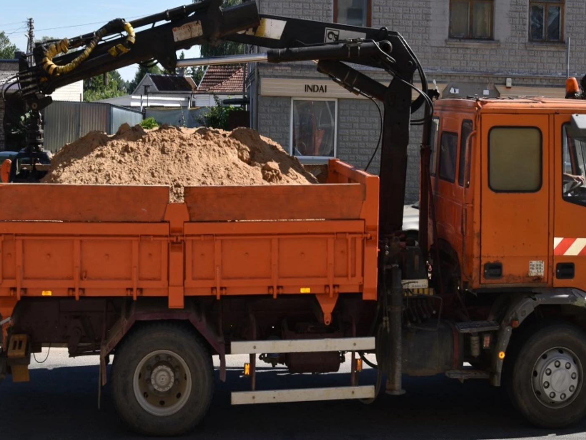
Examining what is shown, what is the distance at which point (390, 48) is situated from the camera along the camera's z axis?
8.38 metres

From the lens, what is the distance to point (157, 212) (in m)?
6.94

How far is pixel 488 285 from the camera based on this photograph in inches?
291

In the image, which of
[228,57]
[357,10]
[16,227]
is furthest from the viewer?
[357,10]

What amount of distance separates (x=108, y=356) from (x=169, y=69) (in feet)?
8.49

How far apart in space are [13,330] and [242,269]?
6.16ft

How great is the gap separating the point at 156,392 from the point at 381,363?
1826mm

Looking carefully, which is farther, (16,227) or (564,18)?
(564,18)

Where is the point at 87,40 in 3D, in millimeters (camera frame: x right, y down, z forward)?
(-1802, -1570, 8256)

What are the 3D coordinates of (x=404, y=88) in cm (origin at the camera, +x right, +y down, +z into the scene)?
(100, -118, 842)

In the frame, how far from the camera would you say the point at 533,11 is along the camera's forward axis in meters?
25.3

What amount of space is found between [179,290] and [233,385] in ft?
6.96

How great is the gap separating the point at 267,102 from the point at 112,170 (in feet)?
57.7

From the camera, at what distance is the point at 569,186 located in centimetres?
739

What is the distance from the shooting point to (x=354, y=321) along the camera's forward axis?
762 centimetres

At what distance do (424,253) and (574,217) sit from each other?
1.34 metres

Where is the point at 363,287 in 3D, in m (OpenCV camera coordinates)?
(0.54, 0.51, 7.13)

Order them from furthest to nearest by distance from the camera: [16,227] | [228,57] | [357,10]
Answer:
[357,10], [228,57], [16,227]

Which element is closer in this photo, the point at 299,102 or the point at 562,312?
the point at 562,312

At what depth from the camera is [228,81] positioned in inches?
2251

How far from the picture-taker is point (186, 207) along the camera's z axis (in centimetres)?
695

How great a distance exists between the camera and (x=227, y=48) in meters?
64.2

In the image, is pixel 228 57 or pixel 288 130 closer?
pixel 228 57
